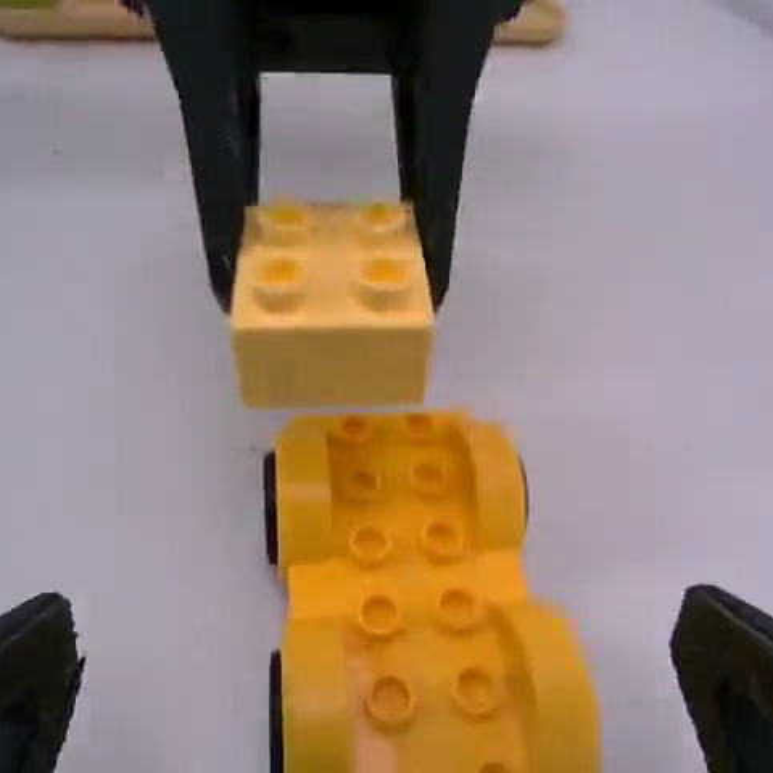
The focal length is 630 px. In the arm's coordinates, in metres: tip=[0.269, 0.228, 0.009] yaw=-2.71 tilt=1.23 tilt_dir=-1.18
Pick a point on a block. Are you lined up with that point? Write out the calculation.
Block: pixel (330, 318)
Spot straight below the gripper: (365, 690)
Error right in the image ~ -0.010 m
Error up in the image ~ 0.036 m
Image right, in the arm's axes = (cos(yaw), sin(yaw)) = (cos(-2.71), sin(-2.71)) = (-0.908, -0.418)
Image up, in the arm's axes = (-sin(yaw), cos(yaw)) = (0.418, -0.908)
Move = error right * image right + error up * image up = -0.010 * (-0.908, -0.418) + 0.036 * (0.418, -0.908) = (0.024, -0.029) m
Goal = tip + move = (0.269, 0.228) + (0.024, -0.029) = (0.293, 0.199) m
Length of the move = sqrt(0.024**2 + (-0.029)**2) = 0.038 m
Lined up (within 0.02 m)? 0.038 >= 0.02, so no
